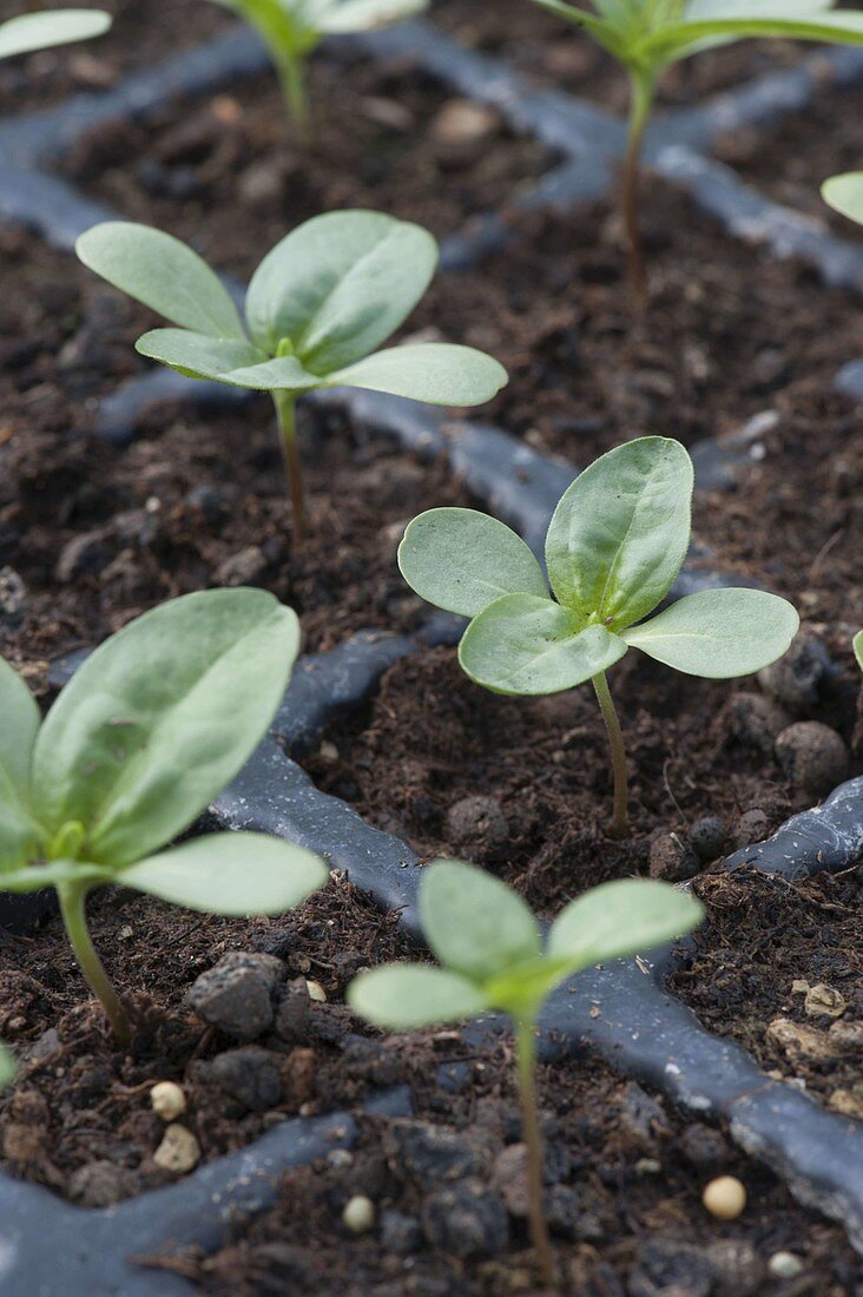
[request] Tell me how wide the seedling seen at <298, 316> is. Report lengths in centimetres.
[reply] 3.9cm.
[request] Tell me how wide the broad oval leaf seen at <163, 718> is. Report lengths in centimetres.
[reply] 1.3cm.
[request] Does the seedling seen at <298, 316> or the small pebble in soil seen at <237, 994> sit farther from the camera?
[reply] The seedling.
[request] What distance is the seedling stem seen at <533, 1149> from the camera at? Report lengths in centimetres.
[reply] 14.4cm.
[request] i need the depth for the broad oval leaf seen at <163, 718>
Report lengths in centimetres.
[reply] 15.4cm.
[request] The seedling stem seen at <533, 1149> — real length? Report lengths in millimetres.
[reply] 18mm.
